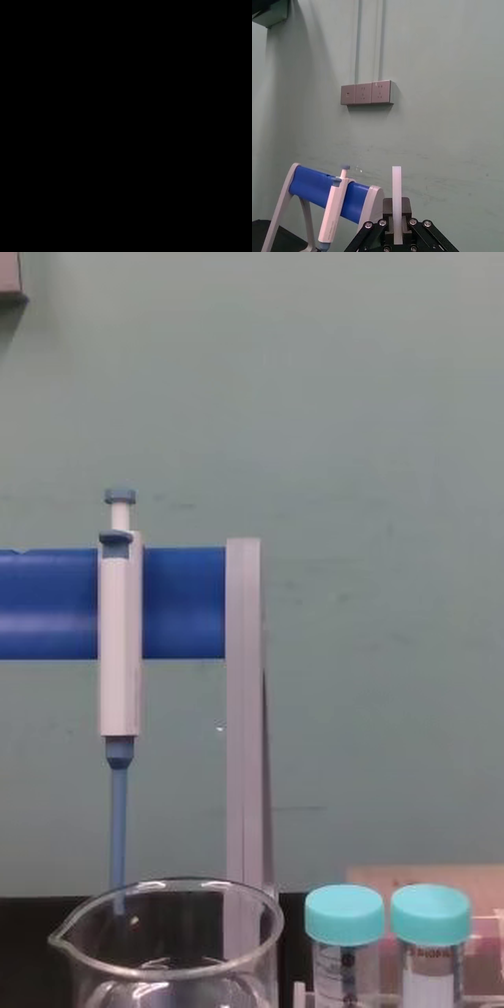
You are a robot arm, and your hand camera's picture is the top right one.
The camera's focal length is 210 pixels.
Please give distance of pixel <340, 232> from pixel <376, 135>. Report lengths in millimeters. Digits only.
469
How distant is pixel <466, 151> from pixel <299, 189>, in millimeters? Digits only.
499
Give an estimate of the distance between pixel <262, 180> and pixel <278, 37>. Report lengths in millimeters. Digits only.
944
Could you figure out which of pixel <340, 232> and pixel <466, 151> is farther away?
pixel <340, 232>
Measure how much further back pixel <376, 135> is relative to pixel <299, 189>. Report lengths in millimeters. Digits only.
349
What's the camera depth reading for pixel <482, 229>, in millimeters? Digits only.
606
Checking: how far is pixel <262, 180> from my camera right now, in millimeters? Digits only.
1381
